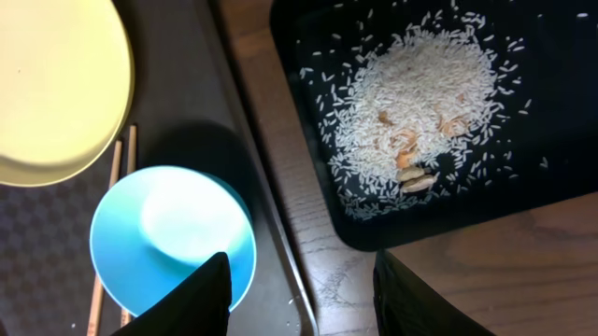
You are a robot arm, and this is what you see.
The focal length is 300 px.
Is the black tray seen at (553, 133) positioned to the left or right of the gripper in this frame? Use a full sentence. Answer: The black tray seen at (553, 133) lies to the gripper's right.
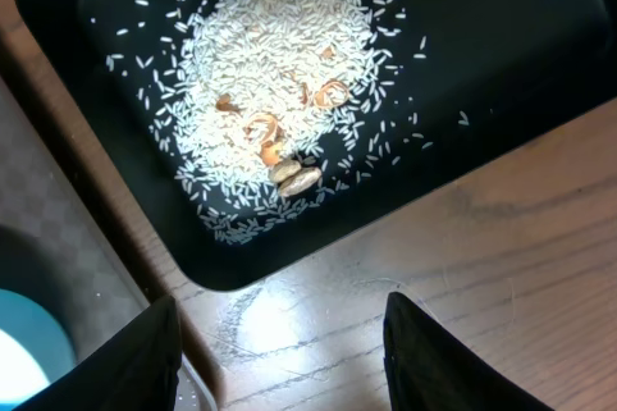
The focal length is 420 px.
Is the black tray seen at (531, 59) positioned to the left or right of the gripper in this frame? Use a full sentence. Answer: The black tray seen at (531, 59) lies to the gripper's right.
